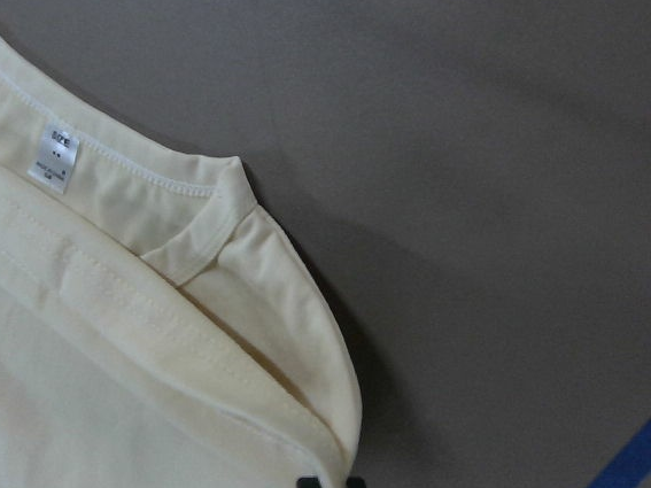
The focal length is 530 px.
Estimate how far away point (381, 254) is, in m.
0.201
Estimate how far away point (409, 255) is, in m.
0.198
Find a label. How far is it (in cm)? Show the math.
Position in the image: (52, 167)
Edges: (45, 184), (65, 131)
Size in the image = √((65 − 45)² + (184 − 131)²) = 57 px
Physical size ≈ 2.8 cm
Distance from the camera = focal length × physical size / size in the image = 530 × 2.8 / 57 = 26.0 cm
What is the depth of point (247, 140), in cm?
21.7
